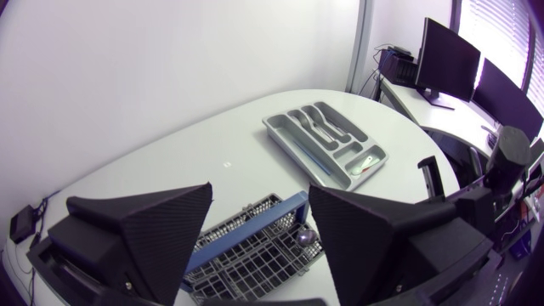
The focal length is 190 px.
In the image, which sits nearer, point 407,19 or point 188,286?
point 188,286

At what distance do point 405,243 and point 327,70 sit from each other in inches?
47.94

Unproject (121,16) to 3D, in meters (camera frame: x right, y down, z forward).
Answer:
(-0.407, -0.350, 0.354)

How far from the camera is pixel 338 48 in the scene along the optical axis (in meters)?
1.055

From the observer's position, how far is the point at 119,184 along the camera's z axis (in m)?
0.478

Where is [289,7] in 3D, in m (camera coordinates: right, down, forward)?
(0.111, -0.577, 0.700)

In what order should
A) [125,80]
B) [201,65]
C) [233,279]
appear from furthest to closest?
[201,65] → [125,80] → [233,279]

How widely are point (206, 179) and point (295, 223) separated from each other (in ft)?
1.005

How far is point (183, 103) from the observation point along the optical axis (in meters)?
0.659

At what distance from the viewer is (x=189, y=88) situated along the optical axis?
0.645m

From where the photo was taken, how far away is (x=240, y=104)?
840 mm

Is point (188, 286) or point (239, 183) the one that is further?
point (239, 183)

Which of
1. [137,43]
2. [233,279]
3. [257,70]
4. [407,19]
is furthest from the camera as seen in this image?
[407,19]

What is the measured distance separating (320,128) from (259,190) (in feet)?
1.112

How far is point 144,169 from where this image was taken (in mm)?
533

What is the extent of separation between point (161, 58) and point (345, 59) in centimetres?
114.3

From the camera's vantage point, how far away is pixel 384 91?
1.141 meters

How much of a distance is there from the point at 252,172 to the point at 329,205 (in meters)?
0.469

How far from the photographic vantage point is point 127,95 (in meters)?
0.501

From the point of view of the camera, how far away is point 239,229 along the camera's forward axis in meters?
0.196

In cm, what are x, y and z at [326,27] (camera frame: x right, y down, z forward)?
(34.7, -61.3, 89.9)

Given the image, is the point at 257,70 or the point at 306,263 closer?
the point at 306,263

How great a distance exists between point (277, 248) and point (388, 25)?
1.883 meters
